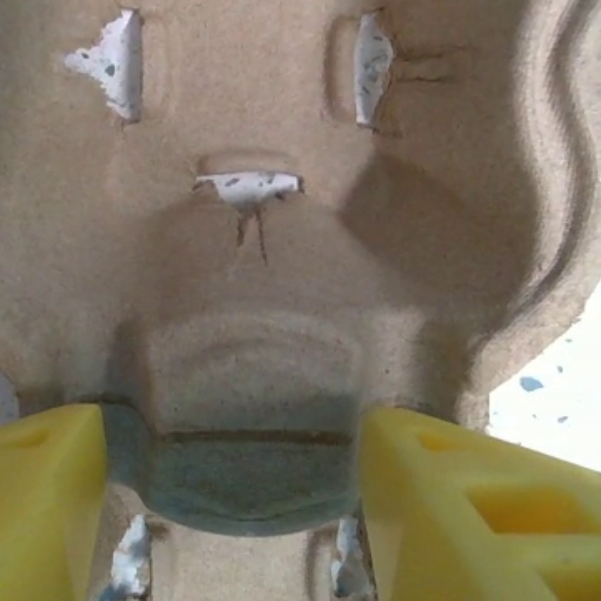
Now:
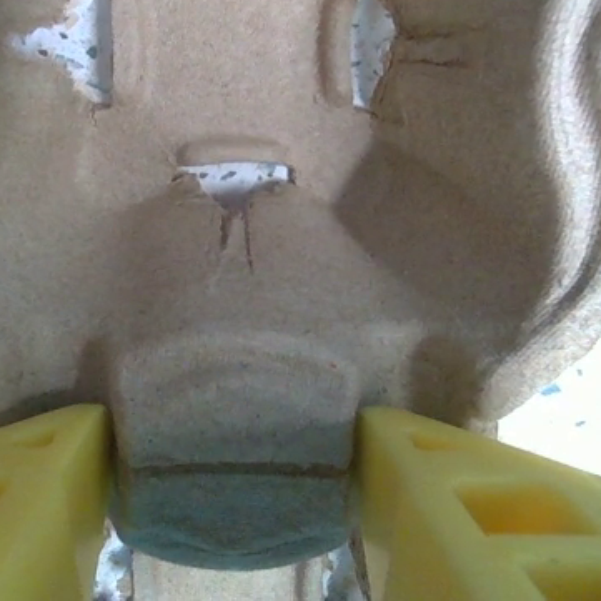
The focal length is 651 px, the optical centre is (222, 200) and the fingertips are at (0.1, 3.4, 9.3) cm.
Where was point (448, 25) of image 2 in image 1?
[439, 46]
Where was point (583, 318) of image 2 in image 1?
[561, 298]
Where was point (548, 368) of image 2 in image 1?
[531, 343]
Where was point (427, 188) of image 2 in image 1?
[423, 194]
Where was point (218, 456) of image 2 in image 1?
[237, 424]
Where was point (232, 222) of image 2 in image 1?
[247, 223]
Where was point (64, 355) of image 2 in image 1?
[96, 336]
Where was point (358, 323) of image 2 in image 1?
[362, 309]
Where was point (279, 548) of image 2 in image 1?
[291, 513]
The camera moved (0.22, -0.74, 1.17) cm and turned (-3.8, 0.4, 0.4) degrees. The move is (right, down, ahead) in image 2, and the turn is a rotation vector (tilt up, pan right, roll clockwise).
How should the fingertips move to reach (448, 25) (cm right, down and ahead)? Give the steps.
In image 1: (439, 46)
Lens distortion: small
Corrected for the turn = (439, 46) rotated by (3.8, -0.4, -0.4) degrees = (437, -2)
Shift in y = -2 - 25 = -27 px
Pixels from centre = -2 - 200 = -202 px
Depth = (focal length * move down - pixels from centre * move ahead) / shift = (651 * (-0.74) - (-202) * 1.17) / (-27) = (-481.74 - (-236.34)) / (-27) = -245.4 / (-27) = 9.1 cm
Right of the camera = (x - centre x) * depth / focal length = (448 - 222) * 9.1 / 651 = 3.2 cm
Down from the camera = (y - centre y) * depth / focal length = (25 - 200) * 9.1 / 651 = -2.4 cm
Offset = (right, down, depth) - fingertips = (3.2, -2.4, 9.1) - (0.1, 3.4, 9.3) = (3.1, -5.8, -0.2) cm
If I closed now, would that point be between the fingertips? no
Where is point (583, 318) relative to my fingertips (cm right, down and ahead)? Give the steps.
In image 1: (561, 298)
Lens distortion: small
Corrected for the turn = (561, 298) rotated by (3.8, -0.4, -0.4) degrees = (553, 252)
Shift in y = 252 - 318 = -66 px
Pixels from centre = 252 - 200 = 52 px
Depth = (focal length * move down - pixels from centre * move ahead) / shift = (651 * (-0.74) - 52 * 1.17) / (-66) = (-481.74 - 60.84) / (-66) = -542.58 / (-66) = 8.2 cm
Right of the camera = (x - centre x) * depth / focal length = (583 - 222) * 8.2 / 651 = 4.5 cm
Down from the camera = (y - centre y) * depth / focal length = (318 - 200) * 8.2 / 651 = 1.5 cm
Offset = (right, down, depth) - fingertips = (4.5, 1.5, 8.2) - (0.1, 3.4, 9.3) = (4.4, -1.9, -1.1) cm
If I closed now, would that point be between the fingertips? no
